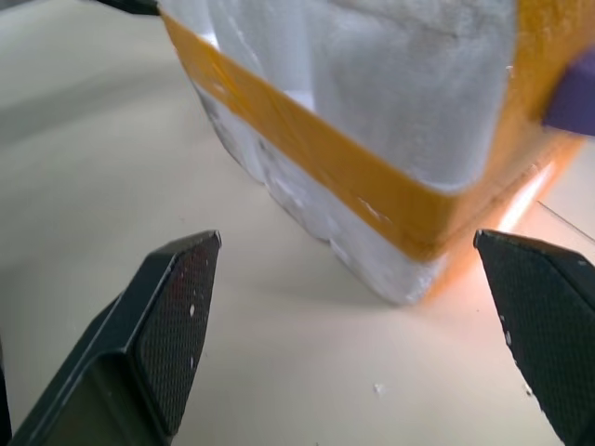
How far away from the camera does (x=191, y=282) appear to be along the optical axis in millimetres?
79

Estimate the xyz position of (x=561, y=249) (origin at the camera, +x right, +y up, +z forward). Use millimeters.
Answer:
(56, -6, 77)

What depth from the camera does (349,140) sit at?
0.479 ft

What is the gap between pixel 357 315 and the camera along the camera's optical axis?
23.3 centimetres

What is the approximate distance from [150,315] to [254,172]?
24.3 cm

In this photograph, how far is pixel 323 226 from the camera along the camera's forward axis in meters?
0.241

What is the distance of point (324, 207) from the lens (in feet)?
0.705

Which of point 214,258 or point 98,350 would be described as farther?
point 214,258

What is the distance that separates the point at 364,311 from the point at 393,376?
1.66 inches

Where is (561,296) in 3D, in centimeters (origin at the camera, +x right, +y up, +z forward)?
(4.9, -1.4, 6.7)

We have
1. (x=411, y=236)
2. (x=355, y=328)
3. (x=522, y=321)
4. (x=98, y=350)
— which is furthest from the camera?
(x=355, y=328)

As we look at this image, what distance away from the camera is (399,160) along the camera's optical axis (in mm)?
126

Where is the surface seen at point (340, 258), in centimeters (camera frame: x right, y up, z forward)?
(3.0, -2.4, 24.9)

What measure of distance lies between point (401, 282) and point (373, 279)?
0.026m

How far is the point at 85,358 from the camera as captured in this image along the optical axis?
0.056 meters

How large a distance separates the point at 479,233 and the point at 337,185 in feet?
0.285

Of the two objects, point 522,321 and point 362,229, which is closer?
point 522,321

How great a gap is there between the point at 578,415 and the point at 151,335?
2.92 inches

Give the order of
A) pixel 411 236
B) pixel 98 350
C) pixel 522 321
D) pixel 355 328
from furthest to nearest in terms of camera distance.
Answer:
1. pixel 355 328
2. pixel 411 236
3. pixel 522 321
4. pixel 98 350

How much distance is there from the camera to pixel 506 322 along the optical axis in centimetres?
8.7

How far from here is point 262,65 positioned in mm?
171

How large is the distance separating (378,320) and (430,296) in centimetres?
3.5
